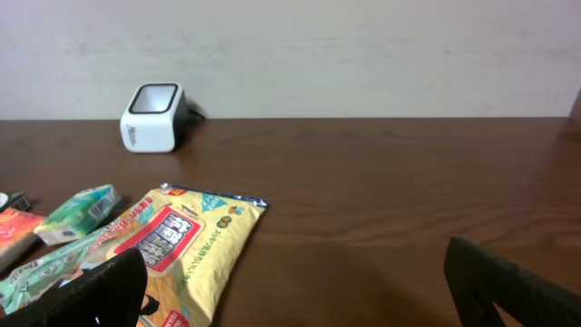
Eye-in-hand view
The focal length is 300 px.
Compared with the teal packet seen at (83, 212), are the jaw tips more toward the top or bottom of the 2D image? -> Bottom.
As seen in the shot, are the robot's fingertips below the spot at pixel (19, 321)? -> No.
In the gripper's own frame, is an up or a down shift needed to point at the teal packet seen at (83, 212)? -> Down.
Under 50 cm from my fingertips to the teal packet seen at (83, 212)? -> Yes.
